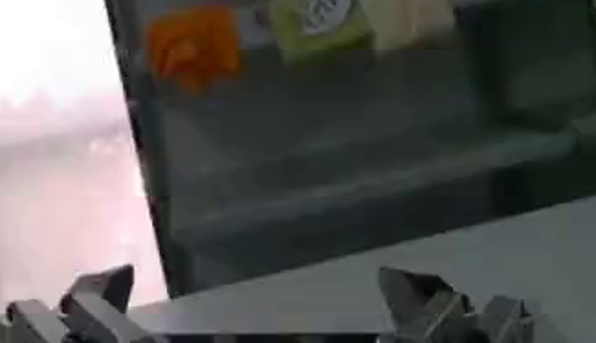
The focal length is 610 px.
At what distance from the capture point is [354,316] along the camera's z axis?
59.9 centimetres

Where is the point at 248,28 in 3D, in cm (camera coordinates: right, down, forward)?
(-10.5, -29.7, 123.7)

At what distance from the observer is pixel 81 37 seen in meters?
1.672

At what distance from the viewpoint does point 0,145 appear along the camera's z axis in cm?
169.4

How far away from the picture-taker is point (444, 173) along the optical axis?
132.6 centimetres

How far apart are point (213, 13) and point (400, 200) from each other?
0.776m

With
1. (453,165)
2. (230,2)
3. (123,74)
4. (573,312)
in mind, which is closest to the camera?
(573,312)

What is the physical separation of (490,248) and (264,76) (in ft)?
3.285

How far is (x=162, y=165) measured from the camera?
1568 mm

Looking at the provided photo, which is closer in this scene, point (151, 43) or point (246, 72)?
point (151, 43)

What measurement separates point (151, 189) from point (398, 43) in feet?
1.921

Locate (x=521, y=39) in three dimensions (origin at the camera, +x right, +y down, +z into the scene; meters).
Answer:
(0.571, -0.344, 1.625)

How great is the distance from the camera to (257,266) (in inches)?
64.66

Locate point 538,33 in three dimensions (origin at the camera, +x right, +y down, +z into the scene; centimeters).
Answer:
(62.3, -36.4, 165.3)

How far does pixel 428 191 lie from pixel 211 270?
622 mm

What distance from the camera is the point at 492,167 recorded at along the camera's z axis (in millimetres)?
1351

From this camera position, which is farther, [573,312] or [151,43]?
[151,43]

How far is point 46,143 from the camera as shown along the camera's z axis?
67.39 inches

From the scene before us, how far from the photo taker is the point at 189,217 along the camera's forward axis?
1.284 metres

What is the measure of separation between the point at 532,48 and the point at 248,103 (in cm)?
75.9

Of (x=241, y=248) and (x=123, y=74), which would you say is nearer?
(x=123, y=74)

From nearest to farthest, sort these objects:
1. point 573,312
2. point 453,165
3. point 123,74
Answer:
point 573,312, point 123,74, point 453,165

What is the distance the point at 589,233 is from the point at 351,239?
1.008 meters
